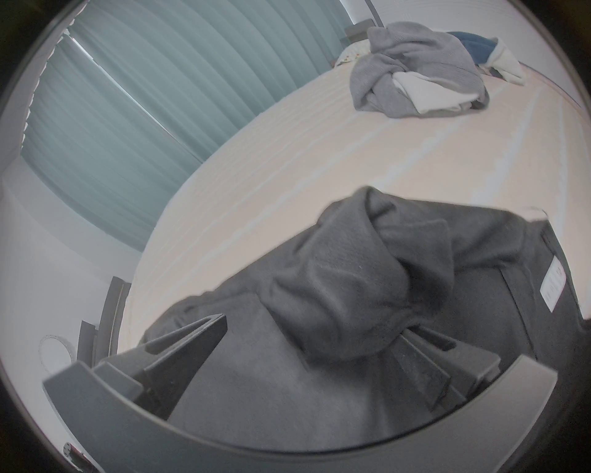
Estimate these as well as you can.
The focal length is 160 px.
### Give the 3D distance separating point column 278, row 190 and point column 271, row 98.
125.4 cm

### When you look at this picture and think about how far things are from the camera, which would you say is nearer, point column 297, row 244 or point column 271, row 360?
point column 271, row 360

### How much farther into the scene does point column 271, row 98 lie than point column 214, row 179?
50.6 cm

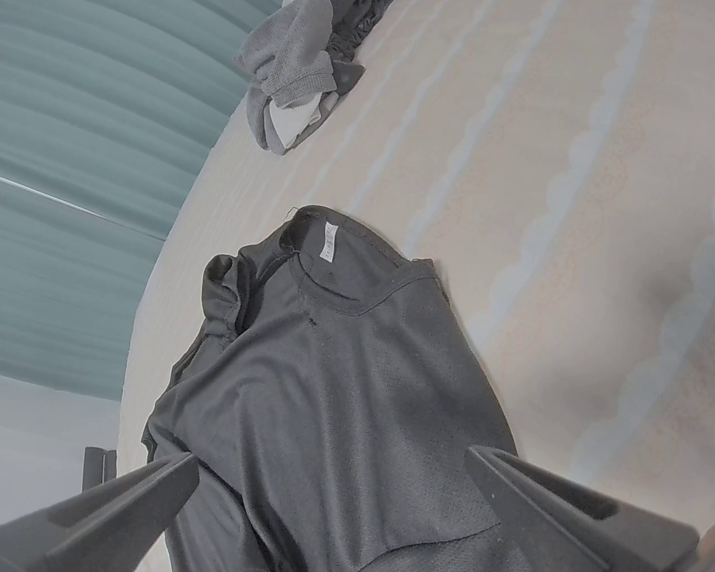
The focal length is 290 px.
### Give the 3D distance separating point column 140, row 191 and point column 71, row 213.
42.5 cm

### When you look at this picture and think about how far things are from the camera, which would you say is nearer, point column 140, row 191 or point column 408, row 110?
point column 408, row 110

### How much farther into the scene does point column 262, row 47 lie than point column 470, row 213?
17.4 cm

